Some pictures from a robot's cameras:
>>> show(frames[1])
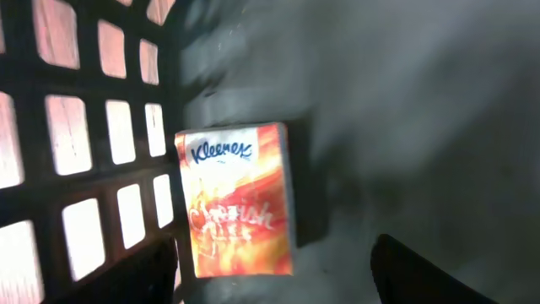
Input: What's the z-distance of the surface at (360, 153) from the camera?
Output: 15.0 centimetres
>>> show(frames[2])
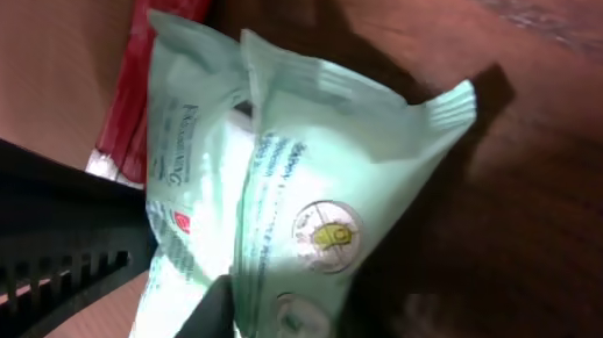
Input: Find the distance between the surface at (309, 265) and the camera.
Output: 7.0 centimetres
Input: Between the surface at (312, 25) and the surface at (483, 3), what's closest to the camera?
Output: The surface at (483, 3)
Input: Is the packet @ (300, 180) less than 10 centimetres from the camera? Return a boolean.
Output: True
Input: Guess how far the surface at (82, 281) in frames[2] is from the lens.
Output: 9.5 centimetres
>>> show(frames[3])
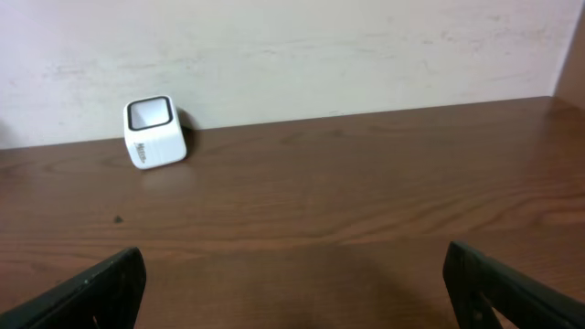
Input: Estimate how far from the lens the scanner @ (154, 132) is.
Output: 46.8 centimetres
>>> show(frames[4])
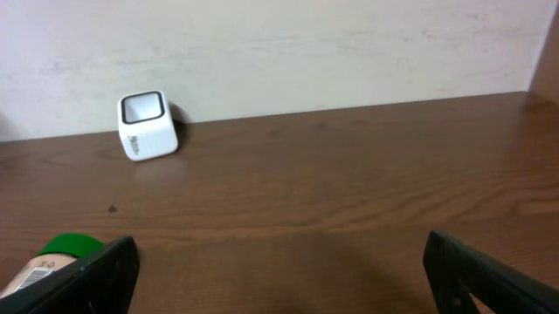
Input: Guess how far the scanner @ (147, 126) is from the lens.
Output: 46.6 centimetres
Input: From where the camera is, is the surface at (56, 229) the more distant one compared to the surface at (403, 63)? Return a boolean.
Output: False
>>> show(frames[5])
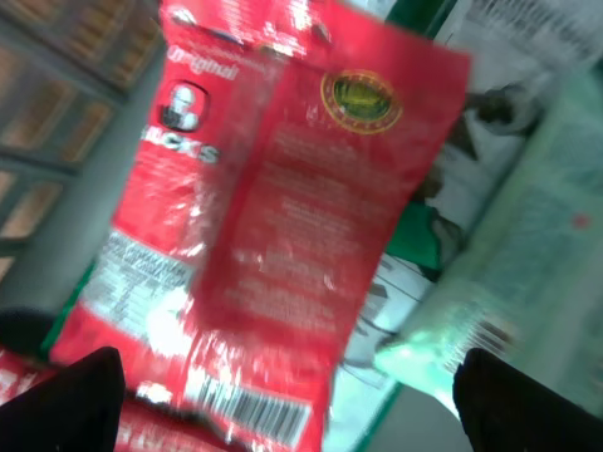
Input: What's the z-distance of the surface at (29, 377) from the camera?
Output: 15.7 centimetres
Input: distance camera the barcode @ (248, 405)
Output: 13.7 centimetres
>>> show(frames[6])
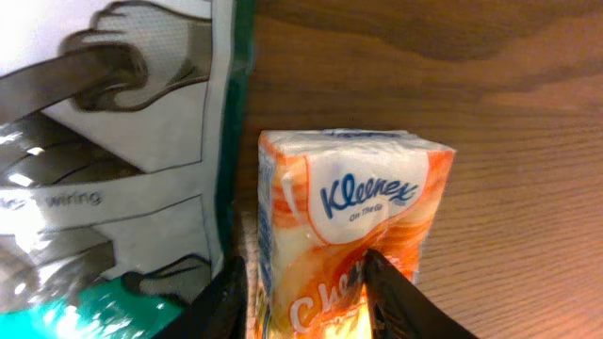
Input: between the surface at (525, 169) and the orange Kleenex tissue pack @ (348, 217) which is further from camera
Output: The surface at (525, 169)
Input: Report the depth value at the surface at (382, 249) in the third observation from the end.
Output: 28.3 centimetres
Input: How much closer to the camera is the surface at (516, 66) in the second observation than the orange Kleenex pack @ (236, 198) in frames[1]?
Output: 5.4 centimetres
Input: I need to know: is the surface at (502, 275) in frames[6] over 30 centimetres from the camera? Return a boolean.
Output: False
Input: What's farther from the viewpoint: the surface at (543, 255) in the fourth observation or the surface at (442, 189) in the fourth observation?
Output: The surface at (442, 189) in the fourth observation
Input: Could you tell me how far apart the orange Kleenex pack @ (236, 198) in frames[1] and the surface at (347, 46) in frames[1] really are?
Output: 9.8 centimetres
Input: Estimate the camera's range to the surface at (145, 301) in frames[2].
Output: 10.5 centimetres
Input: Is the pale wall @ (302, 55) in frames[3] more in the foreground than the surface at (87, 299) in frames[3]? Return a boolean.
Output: False
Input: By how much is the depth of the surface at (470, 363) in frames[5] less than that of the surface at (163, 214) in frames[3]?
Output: 29.4 centimetres
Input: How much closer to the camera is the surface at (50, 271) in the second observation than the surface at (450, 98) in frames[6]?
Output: 2.9 centimetres
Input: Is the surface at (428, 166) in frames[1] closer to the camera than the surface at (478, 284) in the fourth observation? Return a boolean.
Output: False
